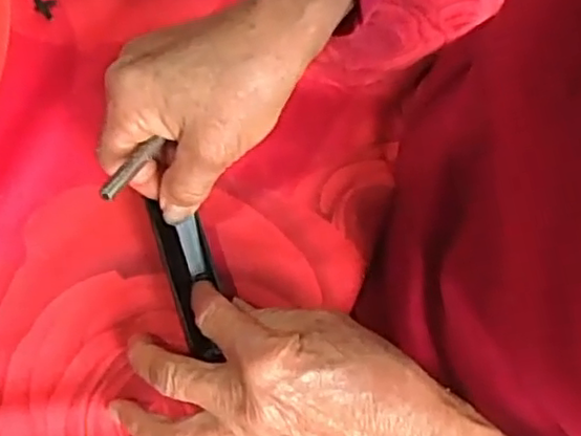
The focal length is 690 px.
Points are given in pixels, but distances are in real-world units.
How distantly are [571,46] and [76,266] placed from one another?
0.253 meters

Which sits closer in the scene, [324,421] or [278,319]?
[324,421]

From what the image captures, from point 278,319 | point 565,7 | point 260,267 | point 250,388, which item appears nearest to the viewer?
point 565,7

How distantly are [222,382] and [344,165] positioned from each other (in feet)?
0.482

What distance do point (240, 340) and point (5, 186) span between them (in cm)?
16.7

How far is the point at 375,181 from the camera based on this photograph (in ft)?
1.267

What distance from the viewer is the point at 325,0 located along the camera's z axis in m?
0.292

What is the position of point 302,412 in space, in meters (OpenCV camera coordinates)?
(0.005, 0.081, 0.286)

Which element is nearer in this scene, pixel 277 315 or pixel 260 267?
pixel 277 315

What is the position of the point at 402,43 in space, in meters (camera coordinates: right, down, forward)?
(0.066, -0.104, 0.422)

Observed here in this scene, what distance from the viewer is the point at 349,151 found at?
0.386 m

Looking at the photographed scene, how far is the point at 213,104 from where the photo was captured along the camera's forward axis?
289mm

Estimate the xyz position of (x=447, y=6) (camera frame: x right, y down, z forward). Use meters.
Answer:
(0.098, -0.132, 0.447)

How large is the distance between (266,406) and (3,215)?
183 mm

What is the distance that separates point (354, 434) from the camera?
0.288 metres

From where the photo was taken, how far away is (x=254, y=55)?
0.935ft

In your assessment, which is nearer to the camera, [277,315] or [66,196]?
[277,315]

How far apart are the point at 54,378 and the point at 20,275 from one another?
2.29 inches

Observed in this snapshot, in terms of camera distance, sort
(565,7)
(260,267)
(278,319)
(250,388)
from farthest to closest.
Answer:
(260,267), (278,319), (250,388), (565,7)

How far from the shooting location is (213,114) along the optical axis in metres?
0.291

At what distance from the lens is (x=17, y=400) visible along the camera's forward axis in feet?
1.095

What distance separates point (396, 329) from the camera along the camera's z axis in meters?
0.376

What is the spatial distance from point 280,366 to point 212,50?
0.134 meters
